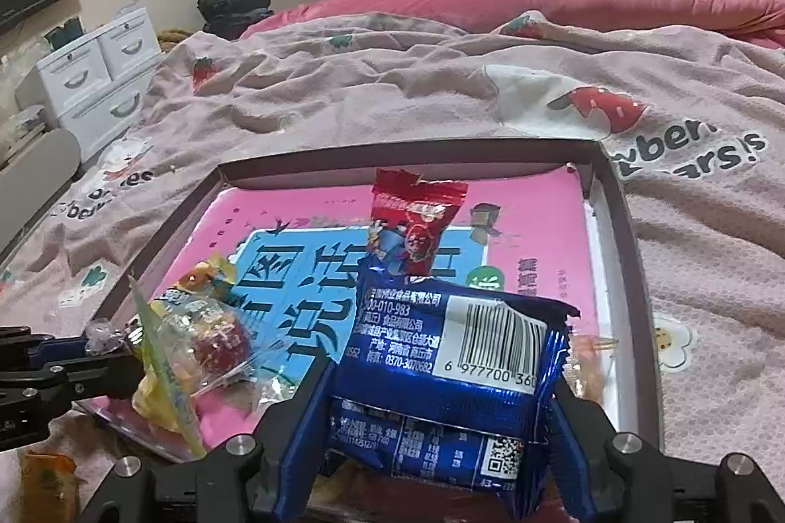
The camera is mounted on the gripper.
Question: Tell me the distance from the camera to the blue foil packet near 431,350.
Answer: 10.4 cm

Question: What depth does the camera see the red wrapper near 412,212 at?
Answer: 14.5 cm

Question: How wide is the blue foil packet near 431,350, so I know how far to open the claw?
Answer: 3.7 cm

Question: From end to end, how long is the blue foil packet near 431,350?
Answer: 5.7 cm

